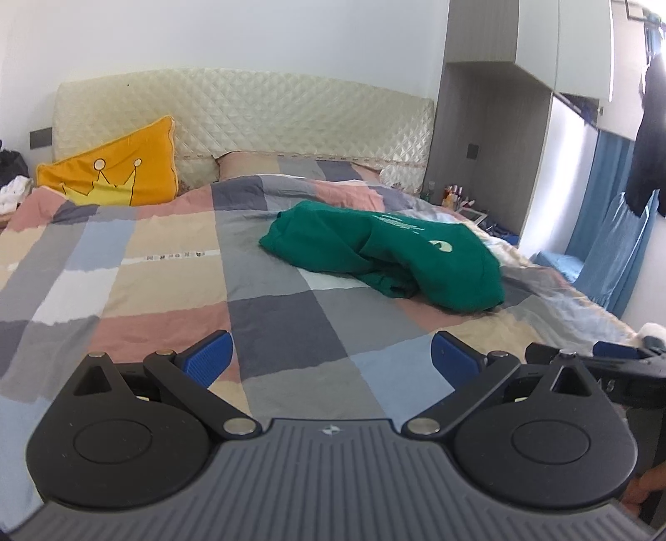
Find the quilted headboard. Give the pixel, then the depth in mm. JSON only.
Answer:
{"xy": [249, 116], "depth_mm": 1159}

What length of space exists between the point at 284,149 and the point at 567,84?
4.742 ft

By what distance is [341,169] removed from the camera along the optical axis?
1.27 metres

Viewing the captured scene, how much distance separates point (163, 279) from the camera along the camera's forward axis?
0.56 m

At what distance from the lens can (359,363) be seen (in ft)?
1.40

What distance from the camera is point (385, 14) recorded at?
118.9 cm

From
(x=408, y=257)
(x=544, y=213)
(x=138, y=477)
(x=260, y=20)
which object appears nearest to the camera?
(x=138, y=477)

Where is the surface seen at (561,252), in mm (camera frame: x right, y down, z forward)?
(1566, -56, 1718)

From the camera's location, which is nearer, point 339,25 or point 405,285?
point 405,285

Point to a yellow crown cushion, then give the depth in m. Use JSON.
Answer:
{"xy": [112, 174], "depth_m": 0.891}

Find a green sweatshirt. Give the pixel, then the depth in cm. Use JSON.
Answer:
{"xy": [391, 254], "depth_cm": 62.3}

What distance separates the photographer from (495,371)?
79 mm

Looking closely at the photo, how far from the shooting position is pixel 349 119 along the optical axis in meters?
1.31

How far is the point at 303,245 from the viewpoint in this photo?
0.68 metres

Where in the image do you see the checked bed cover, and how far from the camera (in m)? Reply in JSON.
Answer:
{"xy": [167, 282], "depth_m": 0.548}

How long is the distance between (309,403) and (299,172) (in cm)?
95.4

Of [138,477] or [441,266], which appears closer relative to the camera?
[138,477]

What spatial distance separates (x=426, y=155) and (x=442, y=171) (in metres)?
0.17

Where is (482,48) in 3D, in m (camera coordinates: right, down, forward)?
(0.698, -0.995, 1.083)

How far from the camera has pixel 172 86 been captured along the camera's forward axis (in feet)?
3.25

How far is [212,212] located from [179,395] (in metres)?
0.89
